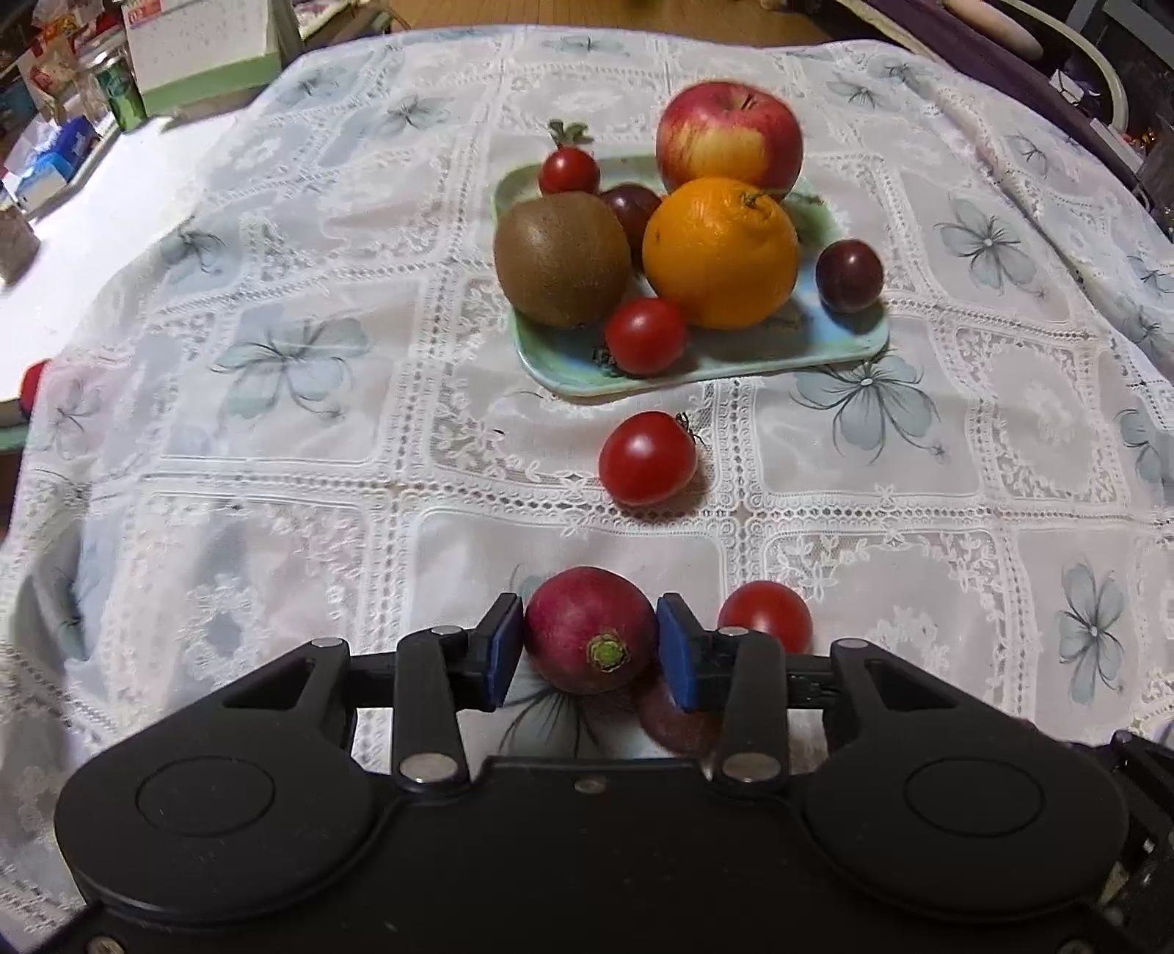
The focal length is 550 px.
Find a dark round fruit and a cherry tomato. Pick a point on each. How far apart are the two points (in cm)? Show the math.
Dark round fruit: at (850, 273), depth ≈ 23.5 cm
Cherry tomato: at (650, 455), depth ≈ 19.7 cm
Gap across the image ≈ 14.1 cm
Depth gap = 23.5 − 19.7 = 3.8 cm
Distance = √(gap across the image² + depth gap²) = √(14.1² + 3.8²) = 14.6 cm
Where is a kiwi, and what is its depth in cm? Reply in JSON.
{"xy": [560, 249], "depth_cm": 20.7}
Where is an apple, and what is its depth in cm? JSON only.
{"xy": [719, 127], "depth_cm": 21.1}
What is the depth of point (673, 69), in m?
0.367
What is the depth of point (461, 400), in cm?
21.8
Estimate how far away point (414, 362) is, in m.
0.222
